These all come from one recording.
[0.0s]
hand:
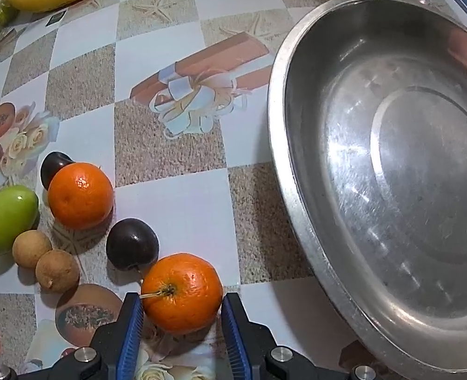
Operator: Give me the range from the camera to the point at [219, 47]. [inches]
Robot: 7.1 inches
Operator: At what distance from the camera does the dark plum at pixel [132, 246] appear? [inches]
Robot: 5.1 inches
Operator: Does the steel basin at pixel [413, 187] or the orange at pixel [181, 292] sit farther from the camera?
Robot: the steel basin
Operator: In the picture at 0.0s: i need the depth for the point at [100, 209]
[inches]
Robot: 5.4 inches
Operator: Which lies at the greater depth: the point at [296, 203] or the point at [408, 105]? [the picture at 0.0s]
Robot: the point at [408, 105]
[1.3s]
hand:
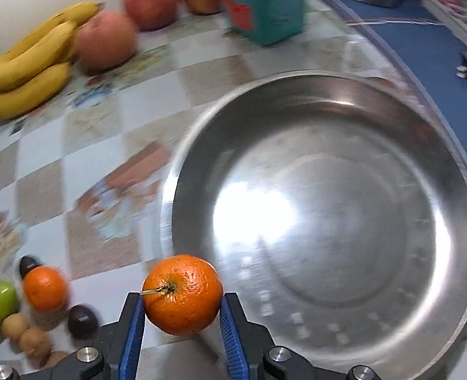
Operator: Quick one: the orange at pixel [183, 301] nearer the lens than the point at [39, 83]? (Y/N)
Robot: Y
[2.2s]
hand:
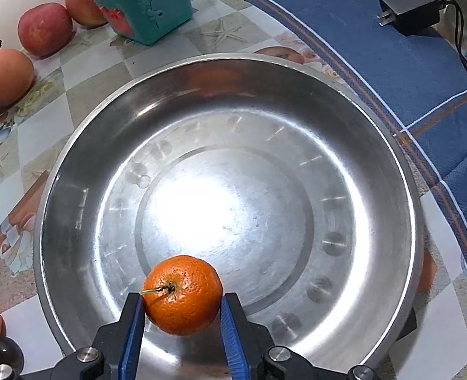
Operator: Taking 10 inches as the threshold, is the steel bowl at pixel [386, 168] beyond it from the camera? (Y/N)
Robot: N
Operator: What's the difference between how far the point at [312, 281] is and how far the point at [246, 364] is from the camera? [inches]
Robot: 3.4 inches
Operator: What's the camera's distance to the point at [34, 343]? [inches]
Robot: 5.9 inches
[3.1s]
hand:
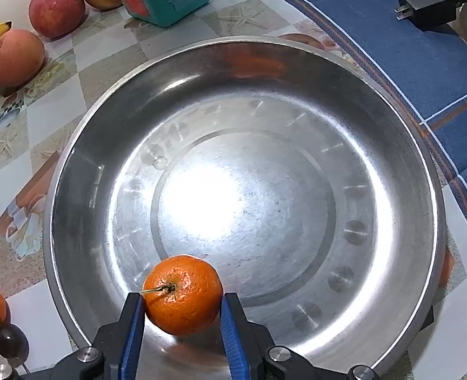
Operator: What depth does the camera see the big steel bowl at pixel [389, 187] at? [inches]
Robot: 6.3 inches
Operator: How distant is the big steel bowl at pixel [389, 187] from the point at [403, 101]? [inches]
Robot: 3.4 inches
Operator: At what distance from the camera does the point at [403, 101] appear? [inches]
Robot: 7.6 inches
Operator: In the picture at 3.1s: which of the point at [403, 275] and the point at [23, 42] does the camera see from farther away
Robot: the point at [23, 42]
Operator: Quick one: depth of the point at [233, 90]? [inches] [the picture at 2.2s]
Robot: 7.9 inches
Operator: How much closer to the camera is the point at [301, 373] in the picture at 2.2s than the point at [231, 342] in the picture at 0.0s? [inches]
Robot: 1.0 inches
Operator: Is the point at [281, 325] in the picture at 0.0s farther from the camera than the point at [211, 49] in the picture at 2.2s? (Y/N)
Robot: N
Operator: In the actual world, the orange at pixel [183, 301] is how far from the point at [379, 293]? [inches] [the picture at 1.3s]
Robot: 5.4 inches
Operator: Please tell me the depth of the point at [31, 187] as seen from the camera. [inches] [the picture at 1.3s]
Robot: 9.2 inches
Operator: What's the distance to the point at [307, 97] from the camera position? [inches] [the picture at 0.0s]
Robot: 5.7 inches
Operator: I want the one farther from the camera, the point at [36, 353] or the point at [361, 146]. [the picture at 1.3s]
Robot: the point at [361, 146]
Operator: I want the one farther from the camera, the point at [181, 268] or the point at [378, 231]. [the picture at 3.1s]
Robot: the point at [378, 231]
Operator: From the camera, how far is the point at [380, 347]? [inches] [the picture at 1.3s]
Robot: 5.9 inches
